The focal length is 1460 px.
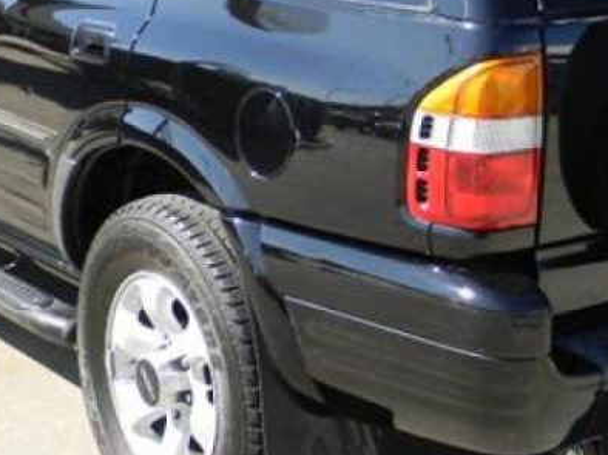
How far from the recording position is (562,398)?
106 inches

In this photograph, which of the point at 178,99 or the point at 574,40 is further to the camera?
the point at 178,99

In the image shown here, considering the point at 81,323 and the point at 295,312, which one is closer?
the point at 295,312

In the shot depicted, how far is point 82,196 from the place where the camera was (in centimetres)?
371

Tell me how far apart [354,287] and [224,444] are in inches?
22.5

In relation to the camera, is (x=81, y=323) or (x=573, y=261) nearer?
(x=573, y=261)

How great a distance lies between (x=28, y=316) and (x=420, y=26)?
1587mm

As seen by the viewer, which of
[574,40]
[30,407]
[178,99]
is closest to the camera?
[574,40]

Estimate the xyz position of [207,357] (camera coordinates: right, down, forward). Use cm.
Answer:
(-21, 28, 321)

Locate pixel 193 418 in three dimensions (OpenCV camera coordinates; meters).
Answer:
(-0.25, 0.43, 3.38)

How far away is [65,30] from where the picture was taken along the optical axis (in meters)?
3.61

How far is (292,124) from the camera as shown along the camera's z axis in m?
2.94

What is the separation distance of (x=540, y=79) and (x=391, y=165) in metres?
0.33

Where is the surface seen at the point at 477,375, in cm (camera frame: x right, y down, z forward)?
(32, 27, 267)

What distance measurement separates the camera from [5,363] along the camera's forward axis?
15.1ft

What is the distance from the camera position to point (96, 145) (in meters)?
3.50

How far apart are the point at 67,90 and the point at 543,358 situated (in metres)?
1.50

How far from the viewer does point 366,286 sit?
2.82 meters

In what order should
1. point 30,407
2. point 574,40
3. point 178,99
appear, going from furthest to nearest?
1. point 30,407
2. point 178,99
3. point 574,40

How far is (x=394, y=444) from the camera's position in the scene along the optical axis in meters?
4.07

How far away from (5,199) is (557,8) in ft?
6.26

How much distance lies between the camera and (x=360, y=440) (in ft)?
10.6

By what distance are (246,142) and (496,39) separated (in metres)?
0.65
